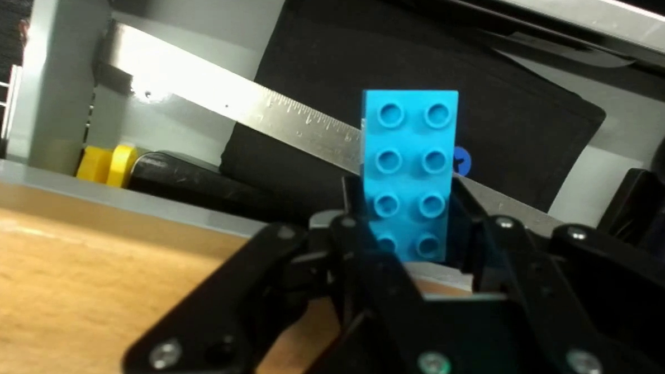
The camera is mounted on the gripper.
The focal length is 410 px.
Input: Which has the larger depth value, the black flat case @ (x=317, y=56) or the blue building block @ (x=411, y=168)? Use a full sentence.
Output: In terms of distance to the camera, between the black flat case @ (x=317, y=56) and the blue building block @ (x=411, y=168) the larger belongs to the black flat case.
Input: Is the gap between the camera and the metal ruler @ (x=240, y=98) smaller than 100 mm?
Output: no
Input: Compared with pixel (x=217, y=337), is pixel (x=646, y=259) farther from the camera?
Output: yes
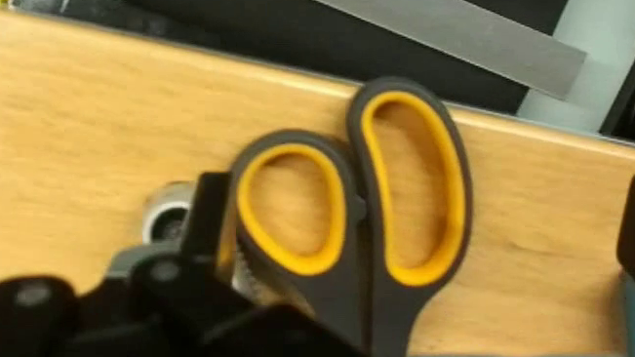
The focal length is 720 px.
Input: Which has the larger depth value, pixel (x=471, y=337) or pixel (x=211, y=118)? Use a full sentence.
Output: In terms of distance to the camera, between pixel (x=471, y=337) and pixel (x=211, y=118) the larger belongs to pixel (x=471, y=337).
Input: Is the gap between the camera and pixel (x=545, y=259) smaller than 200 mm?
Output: no
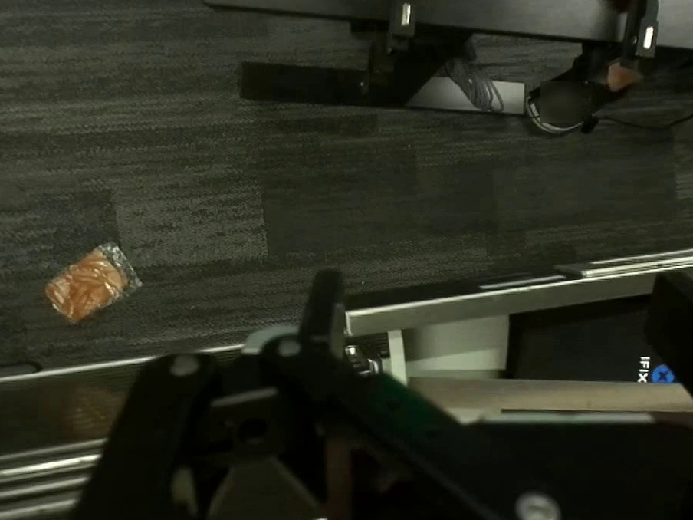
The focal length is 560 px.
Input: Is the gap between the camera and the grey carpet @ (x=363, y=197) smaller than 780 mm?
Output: no
